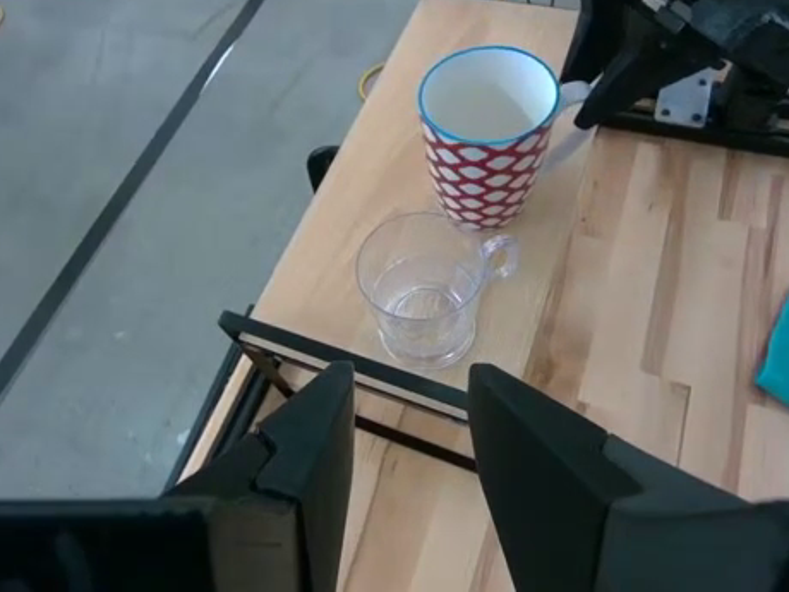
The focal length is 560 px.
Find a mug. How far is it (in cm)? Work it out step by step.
Pixel: (491, 95)
Endpoints: (434, 183), (546, 65)
Apparent span = √((546 - 434)² + (183 - 65)²) = 163 px
True span ≈ 9.8 cm
Distance = focal length · true span / apparent span = 560 · 9.8 / 163 = 33.7 cm
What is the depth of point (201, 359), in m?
1.55
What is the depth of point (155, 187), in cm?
189.6
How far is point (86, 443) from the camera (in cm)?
148.7
